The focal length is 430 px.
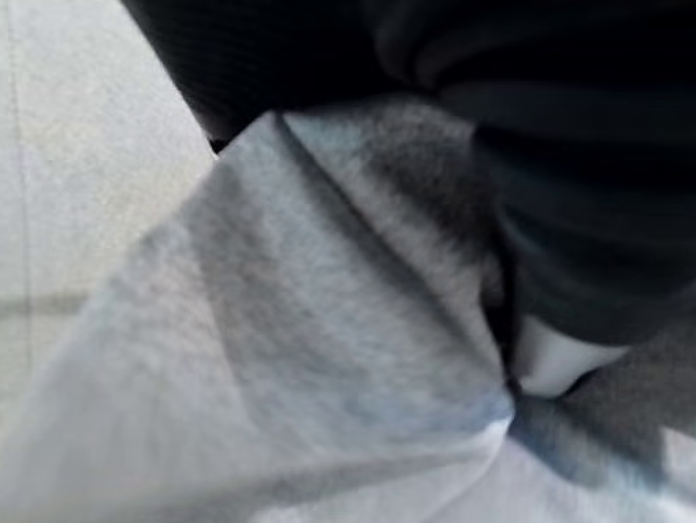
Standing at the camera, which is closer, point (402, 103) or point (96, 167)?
point (402, 103)

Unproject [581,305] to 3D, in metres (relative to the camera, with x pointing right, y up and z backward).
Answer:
(0.038, -0.007, -0.068)

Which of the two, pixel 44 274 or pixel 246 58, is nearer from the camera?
pixel 246 58

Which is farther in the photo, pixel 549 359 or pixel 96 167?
pixel 96 167

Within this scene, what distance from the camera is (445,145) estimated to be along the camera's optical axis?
0.08m

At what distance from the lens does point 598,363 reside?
8.0 centimetres

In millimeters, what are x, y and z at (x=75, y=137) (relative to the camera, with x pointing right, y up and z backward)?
(-185, 84, -310)

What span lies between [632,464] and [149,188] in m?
0.32

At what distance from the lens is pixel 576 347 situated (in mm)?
77

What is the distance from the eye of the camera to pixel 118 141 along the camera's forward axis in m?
0.32

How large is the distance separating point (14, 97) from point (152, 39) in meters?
0.30

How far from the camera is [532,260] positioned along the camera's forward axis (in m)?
0.07

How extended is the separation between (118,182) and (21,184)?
5.4cm

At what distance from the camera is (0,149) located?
288 mm

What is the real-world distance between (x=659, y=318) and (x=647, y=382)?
0.03m

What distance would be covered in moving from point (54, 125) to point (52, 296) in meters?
0.12

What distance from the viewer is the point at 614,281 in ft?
0.20

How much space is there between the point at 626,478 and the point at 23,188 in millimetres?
343

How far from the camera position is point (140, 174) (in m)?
0.32

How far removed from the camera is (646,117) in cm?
4.4

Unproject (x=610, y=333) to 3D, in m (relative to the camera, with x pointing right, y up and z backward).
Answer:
(0.046, -0.013, -0.072)
